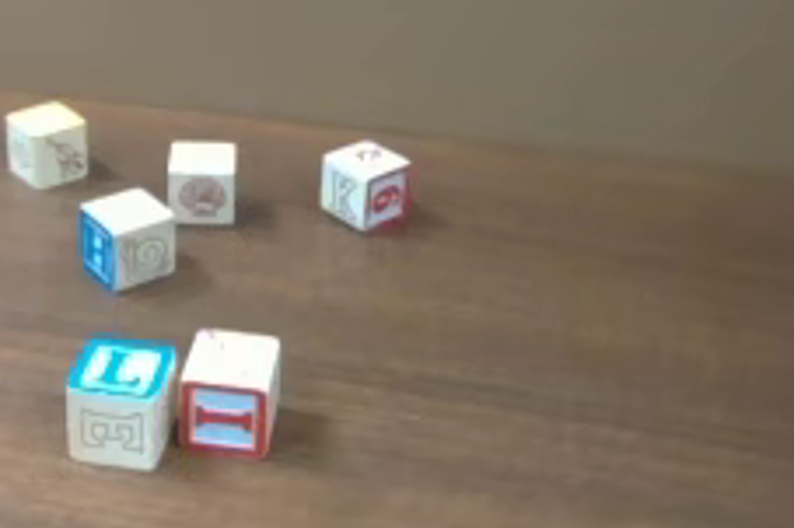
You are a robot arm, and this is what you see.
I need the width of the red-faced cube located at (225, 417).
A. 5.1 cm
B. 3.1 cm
B. 3.1 cm
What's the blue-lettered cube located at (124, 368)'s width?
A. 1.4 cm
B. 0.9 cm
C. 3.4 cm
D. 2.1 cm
C. 3.4 cm
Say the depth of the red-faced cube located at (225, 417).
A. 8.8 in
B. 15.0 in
B. 15.0 in
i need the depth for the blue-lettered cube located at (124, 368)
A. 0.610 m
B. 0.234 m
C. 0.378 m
C. 0.378 m
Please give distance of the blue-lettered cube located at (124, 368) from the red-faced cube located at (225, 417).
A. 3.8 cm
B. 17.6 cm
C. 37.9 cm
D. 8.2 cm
A. 3.8 cm
